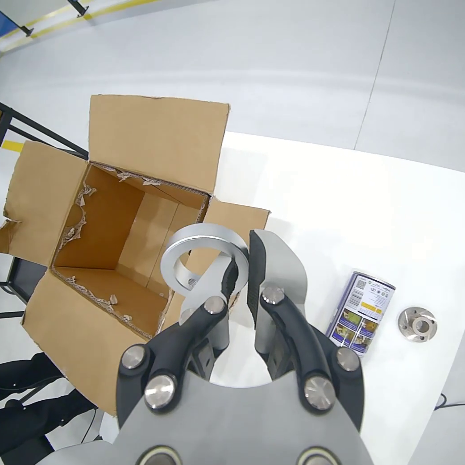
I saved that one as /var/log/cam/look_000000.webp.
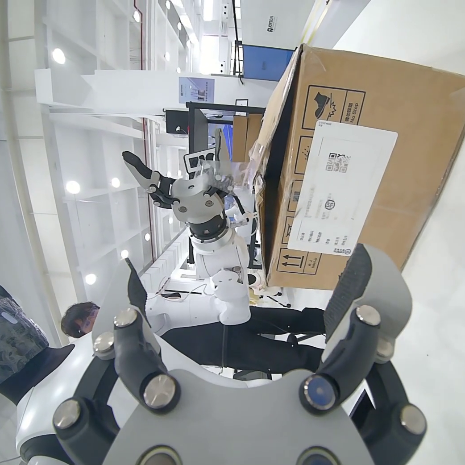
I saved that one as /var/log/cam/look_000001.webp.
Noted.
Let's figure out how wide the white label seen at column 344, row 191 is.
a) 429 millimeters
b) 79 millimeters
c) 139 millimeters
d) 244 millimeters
b

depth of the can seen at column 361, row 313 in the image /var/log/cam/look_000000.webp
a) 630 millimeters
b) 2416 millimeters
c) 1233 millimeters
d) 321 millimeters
d

